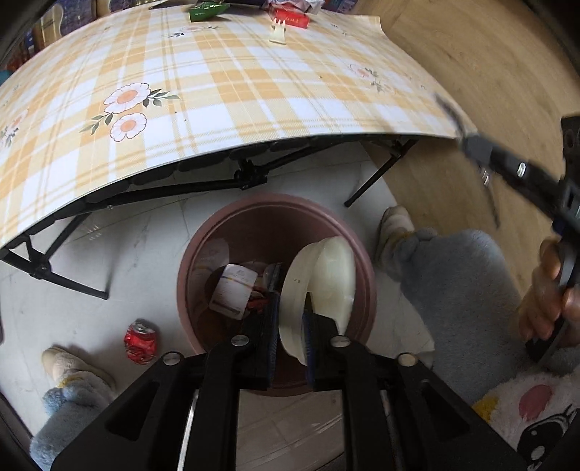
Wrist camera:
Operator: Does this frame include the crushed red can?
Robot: Yes.
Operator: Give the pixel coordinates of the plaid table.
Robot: (254, 91)
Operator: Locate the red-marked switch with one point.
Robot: Not found.
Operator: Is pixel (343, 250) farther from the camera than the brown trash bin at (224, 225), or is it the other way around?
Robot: The brown trash bin at (224, 225).
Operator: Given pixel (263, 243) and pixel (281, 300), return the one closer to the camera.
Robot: Pixel (281, 300).
